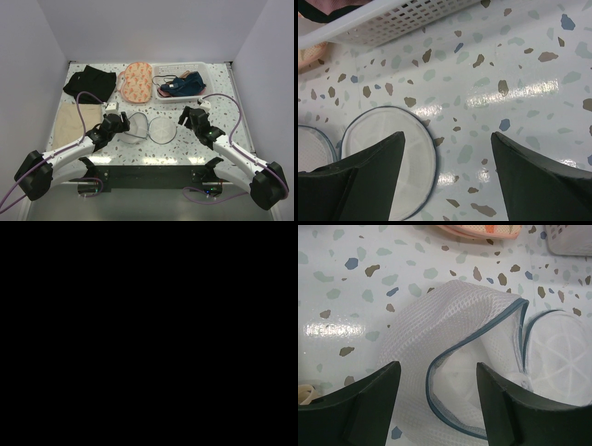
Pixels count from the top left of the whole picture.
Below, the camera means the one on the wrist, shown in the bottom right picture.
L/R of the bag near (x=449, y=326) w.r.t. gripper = Right
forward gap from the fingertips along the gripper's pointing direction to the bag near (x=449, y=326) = 5 cm
